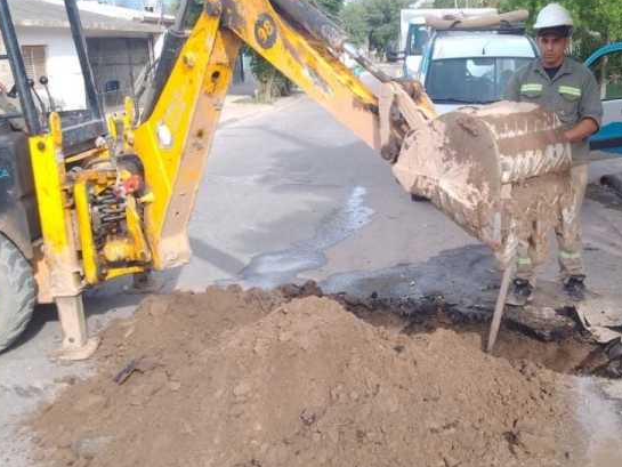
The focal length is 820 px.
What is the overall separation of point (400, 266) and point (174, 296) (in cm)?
208

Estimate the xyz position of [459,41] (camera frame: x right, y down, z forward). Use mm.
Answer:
(2015, -2610, 11016)

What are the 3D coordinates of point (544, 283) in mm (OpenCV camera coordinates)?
(1821, 393, 6279)

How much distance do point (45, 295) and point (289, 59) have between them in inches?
86.3

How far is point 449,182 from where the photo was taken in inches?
169

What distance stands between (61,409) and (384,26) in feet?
230

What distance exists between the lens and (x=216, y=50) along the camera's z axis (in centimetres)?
506

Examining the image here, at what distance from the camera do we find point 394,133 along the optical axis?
4.43 m

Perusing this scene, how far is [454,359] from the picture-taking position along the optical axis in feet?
14.3

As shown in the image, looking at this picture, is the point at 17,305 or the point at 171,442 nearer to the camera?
the point at 171,442

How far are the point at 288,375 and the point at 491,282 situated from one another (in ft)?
8.86

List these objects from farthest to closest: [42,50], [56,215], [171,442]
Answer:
[42,50] → [56,215] → [171,442]

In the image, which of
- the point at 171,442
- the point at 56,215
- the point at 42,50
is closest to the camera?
the point at 171,442

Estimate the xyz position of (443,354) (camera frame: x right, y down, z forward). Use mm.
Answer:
(708, 647, 4362)

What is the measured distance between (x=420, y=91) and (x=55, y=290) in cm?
252

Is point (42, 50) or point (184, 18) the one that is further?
point (42, 50)

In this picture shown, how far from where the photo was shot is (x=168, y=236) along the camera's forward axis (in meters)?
5.52

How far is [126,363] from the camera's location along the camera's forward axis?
198 inches

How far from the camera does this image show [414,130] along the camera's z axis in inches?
171

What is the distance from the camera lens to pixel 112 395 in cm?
452

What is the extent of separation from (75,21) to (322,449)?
3.82 metres

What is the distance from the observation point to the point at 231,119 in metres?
23.2

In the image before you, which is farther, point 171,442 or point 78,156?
point 78,156
